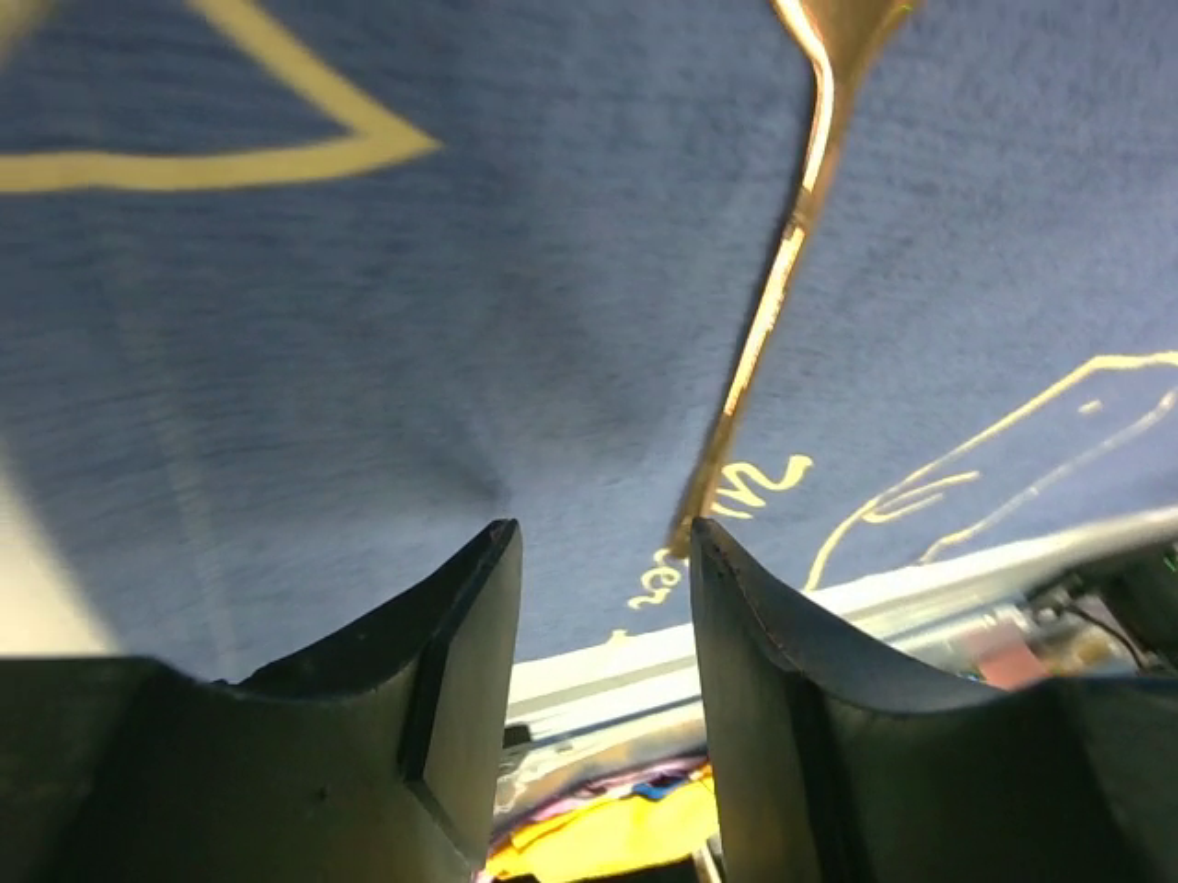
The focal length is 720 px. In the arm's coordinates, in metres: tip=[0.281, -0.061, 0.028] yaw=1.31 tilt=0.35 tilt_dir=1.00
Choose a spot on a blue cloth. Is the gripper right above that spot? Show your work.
Blue cloth: at (277, 390)
Where the gripper would land: (584, 484)
Gap right in the picture ≈ -0.045 m
Gap up in the picture ≈ 0.053 m
Picture right, in the arm's axes = (cos(yaw), sin(yaw)) = (cos(1.31), sin(1.31)) = (0.258, 0.966)
Picture up, in the arm's axes = (-sin(yaw), cos(yaw)) = (-0.966, 0.258)
Move = gap right × picture right + gap up × picture up = -0.045 × (0.258, 0.966) + 0.053 × (-0.966, 0.258) = (-0.063, -0.030) m
New position = tip + move = (0.281, -0.061) + (-0.063, -0.030) = (0.218, -0.091) m
Distance to move = √((-0.063)² + (-0.030)²) = 0.070 m
Lined up (within 0.02 m)? 0.070 ≥ 0.02, so no
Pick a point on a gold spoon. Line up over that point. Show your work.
Gold spoon: at (840, 35)
Where the gripper would land: (584, 484)
Gap right in the picture ≈ 0.034 m
Gap up in the picture ≈ 0.091 m
Picture right, in the arm's axes = (cos(yaw), sin(yaw)) = (cos(1.31), sin(1.31)) = (0.258, 0.966)
Picture up, in the arm's axes = (-sin(yaw), cos(yaw)) = (-0.966, 0.258)
Move = gap right × picture right + gap up × picture up = 0.034 × (0.258, 0.966) + 0.091 × (-0.966, 0.258) = (-0.079, 0.056) m
New position = tip + move = (0.281, -0.061) + (-0.079, 0.056) = (0.202, -0.005) m
Distance to move = √((-0.079)² + 0.056²) = 0.097 m
Lined up already (within 0.02 m)? 0.097 ≥ 0.02, so no
